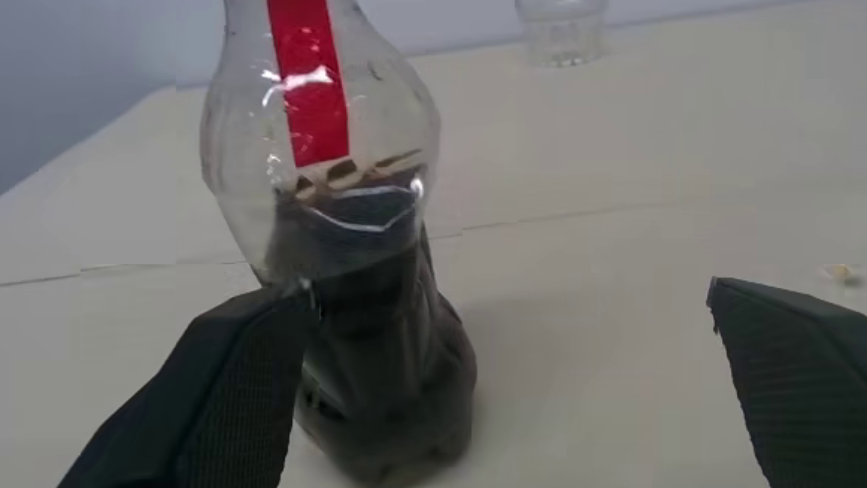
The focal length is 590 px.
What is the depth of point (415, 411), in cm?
15.6
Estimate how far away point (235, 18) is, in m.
0.120
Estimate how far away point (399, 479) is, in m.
0.172
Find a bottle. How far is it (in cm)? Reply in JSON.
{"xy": [321, 121], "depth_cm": 11.9}
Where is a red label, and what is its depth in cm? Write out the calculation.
Pixel: (311, 82)
Opposite edges: (281, 77), (339, 66)
Size in pixels = sqrt((339 - 281)^2 + (77 - 66)^2) = 59 px
Physical size: about 1.2 cm
Distance from the camera = focal length * physical size / size in pixels = 590 * 1.2 / 59 = 12.0 cm
